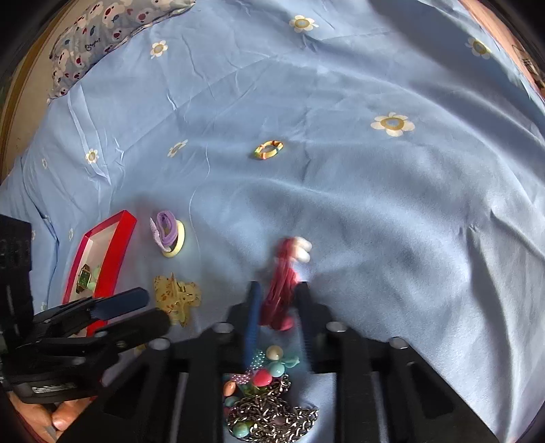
> Point (358, 290) or point (315, 354): which one is farther away from the camera?
Comparing how far point (358, 290) and point (315, 354) are from the camera, the farther is point (358, 290).
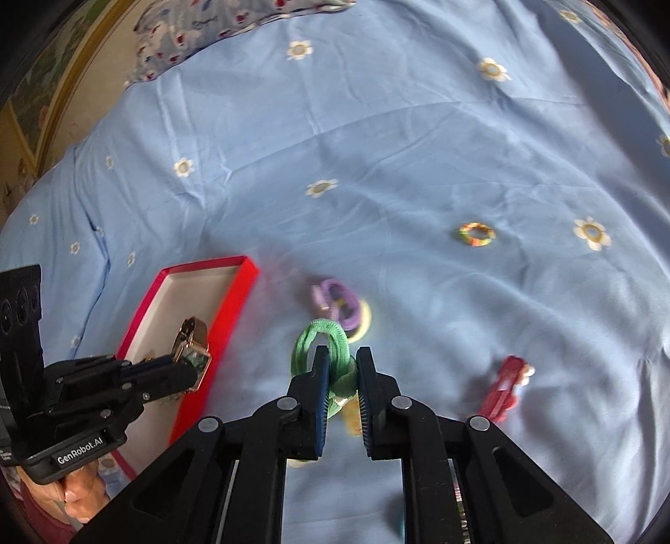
> Point (235, 416) or point (223, 186): which one is farther away from the camera?
Comparing how far point (235, 416) and point (223, 186) are from the camera, the farther is point (223, 186).
